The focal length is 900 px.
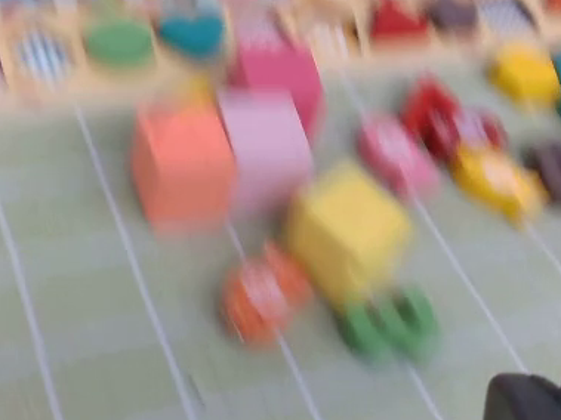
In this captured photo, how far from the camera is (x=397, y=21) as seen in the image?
19.51 inches

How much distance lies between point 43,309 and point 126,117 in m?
0.11

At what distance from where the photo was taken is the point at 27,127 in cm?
39.4

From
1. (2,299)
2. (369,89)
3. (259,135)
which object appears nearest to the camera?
(2,299)

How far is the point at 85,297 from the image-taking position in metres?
0.35

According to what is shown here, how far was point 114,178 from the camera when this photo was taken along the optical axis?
38.8 cm

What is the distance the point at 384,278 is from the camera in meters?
0.39

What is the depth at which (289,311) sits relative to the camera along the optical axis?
36.8cm

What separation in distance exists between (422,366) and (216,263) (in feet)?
0.30

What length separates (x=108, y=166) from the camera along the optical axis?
391 millimetres

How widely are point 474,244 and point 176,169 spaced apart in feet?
0.48

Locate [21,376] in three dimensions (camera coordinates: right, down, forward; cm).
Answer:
(-9.4, 6.1, 32.3)

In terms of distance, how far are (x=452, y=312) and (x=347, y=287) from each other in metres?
0.05

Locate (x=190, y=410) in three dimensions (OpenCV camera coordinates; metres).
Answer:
(-0.033, 0.074, 0.330)

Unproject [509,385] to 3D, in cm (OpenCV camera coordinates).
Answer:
(2.7, 2.1, 11.1)

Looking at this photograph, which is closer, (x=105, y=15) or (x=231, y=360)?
(x=231, y=360)

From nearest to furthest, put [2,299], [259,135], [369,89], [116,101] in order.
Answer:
[2,299]
[259,135]
[116,101]
[369,89]

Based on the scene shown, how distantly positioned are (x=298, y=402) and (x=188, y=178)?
9.9cm

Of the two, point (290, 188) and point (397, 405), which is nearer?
point (397, 405)

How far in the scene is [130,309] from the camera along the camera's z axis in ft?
1.15

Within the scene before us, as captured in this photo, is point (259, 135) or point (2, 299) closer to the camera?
point (2, 299)

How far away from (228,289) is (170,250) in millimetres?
33

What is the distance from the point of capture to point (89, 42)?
0.42m
